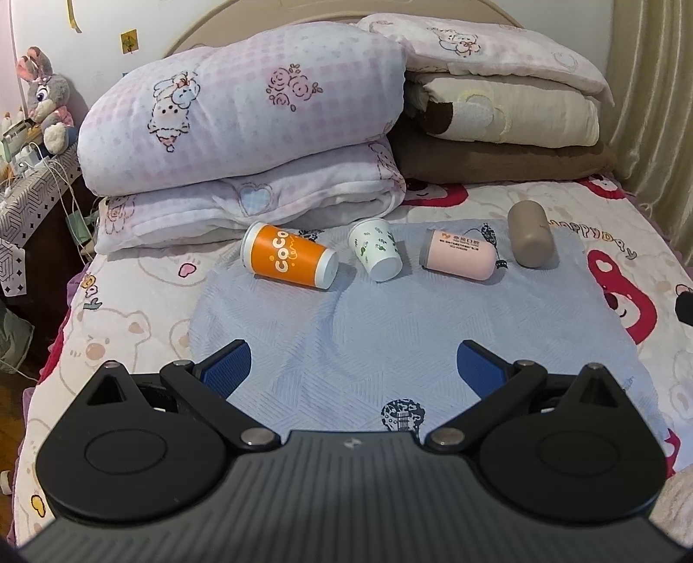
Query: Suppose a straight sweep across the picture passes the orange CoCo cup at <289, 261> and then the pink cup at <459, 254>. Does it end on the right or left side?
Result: right
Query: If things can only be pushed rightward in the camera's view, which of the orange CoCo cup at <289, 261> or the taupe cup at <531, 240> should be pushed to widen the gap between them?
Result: the taupe cup
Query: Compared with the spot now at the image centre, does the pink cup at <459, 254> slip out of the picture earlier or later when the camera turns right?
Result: later
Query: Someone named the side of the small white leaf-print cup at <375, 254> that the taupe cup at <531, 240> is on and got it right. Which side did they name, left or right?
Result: right
